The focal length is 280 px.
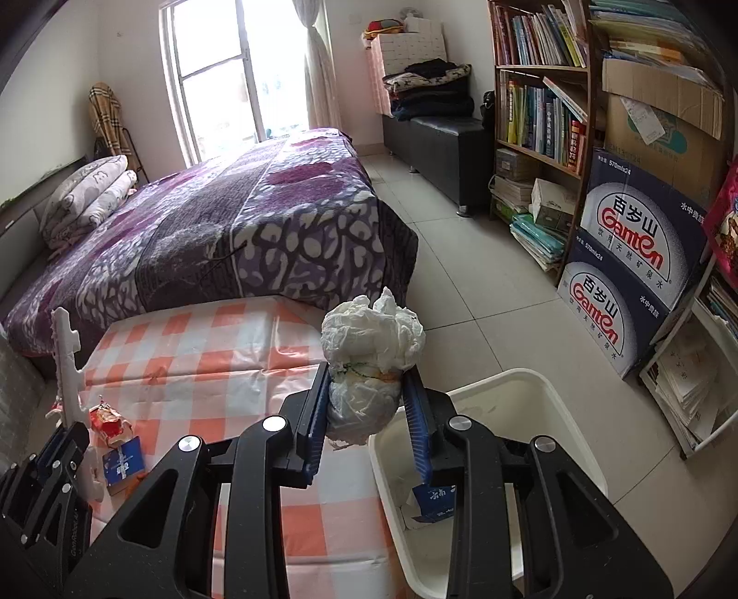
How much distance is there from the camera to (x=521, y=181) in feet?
2.90

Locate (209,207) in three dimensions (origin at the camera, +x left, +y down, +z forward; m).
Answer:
(0.398, -0.233, 0.599)

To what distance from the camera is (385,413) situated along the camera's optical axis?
98 mm

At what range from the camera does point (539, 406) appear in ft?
0.96

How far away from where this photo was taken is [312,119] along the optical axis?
6.260 ft

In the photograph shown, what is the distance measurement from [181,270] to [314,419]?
539 millimetres

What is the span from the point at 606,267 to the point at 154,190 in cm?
205.6

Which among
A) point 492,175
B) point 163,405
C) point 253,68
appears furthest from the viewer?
point 253,68

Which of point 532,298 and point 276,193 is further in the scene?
point 532,298

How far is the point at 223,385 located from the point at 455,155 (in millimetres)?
1089

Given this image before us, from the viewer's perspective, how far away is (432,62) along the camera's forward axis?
1322 mm

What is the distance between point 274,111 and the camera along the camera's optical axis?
1.96 meters

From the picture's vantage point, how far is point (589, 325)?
62.0cm

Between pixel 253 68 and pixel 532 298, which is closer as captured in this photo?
pixel 532 298

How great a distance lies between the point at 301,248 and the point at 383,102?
181.2 centimetres

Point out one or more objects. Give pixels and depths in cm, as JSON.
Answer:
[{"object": "purple patterned bed", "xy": [231, 222], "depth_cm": 51.3}, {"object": "crumpled white tissue wad", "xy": [373, 340], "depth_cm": 10.4}, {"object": "cream plastic bin", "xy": [552, 414], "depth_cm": 26.7}]

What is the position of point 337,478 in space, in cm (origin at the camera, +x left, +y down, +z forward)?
(3.1, 17.5, 24.0)

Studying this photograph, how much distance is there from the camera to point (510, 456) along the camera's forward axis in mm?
62
